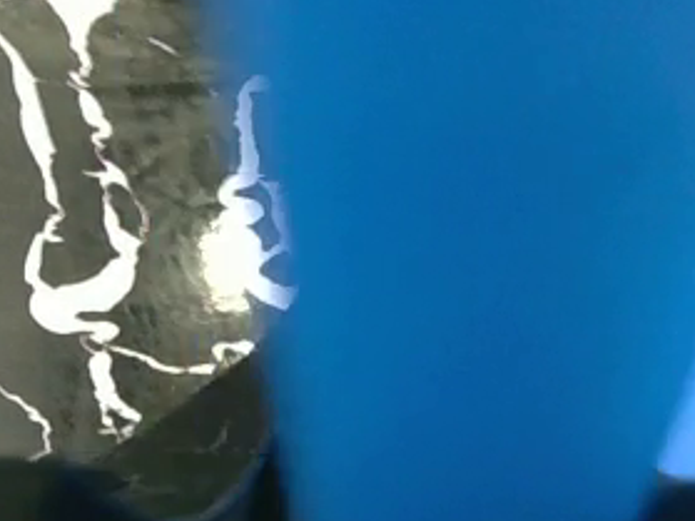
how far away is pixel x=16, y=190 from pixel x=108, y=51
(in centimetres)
3.5 cm
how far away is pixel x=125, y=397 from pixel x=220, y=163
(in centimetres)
7.3 cm
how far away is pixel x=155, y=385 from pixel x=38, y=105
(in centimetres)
7.9 cm
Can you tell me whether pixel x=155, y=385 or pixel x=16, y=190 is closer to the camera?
Pixel x=16, y=190
